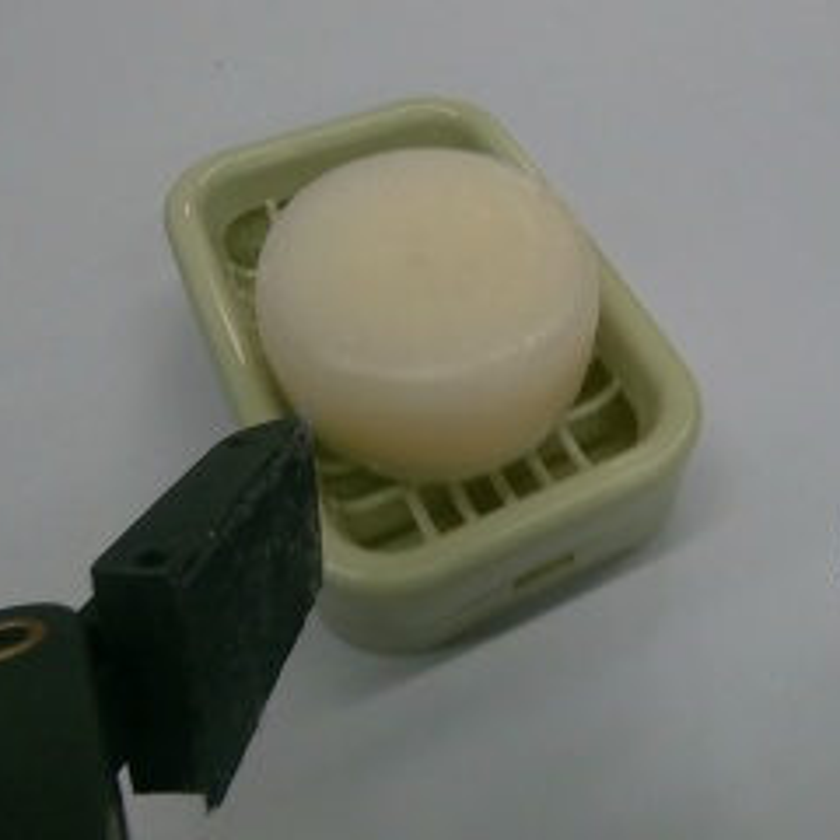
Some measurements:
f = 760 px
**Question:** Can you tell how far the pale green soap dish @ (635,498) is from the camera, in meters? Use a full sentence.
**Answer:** Along the camera's viewing axis, the pale green soap dish @ (635,498) is 0.145 meters out.

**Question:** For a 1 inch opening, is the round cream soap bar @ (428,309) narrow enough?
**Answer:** No

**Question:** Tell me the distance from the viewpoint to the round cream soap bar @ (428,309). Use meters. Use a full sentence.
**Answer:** The round cream soap bar @ (428,309) is at a depth of 0.138 meters.

